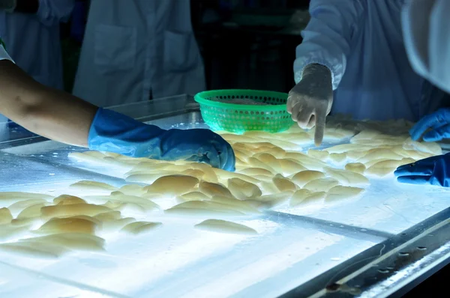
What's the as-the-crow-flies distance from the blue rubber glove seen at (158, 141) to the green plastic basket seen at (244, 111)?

Around 30 cm.

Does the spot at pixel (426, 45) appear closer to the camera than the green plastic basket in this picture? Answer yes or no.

Yes.

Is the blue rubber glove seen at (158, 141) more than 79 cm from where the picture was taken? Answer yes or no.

Yes.

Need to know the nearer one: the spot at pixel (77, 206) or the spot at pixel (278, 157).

The spot at pixel (77, 206).

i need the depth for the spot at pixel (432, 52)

Around 133 cm.

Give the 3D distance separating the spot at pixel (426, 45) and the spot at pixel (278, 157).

Around 64 cm.

